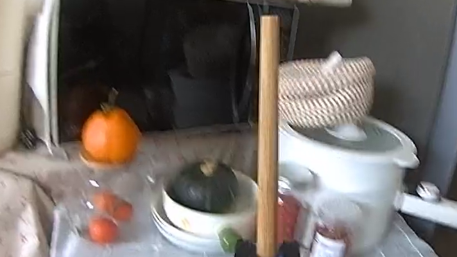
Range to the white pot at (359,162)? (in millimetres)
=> 535 millimetres
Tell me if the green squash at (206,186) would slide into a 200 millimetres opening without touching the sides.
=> yes
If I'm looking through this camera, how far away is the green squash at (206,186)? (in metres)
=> 0.565 metres
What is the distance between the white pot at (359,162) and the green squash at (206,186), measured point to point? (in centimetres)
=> 22.0 centimetres
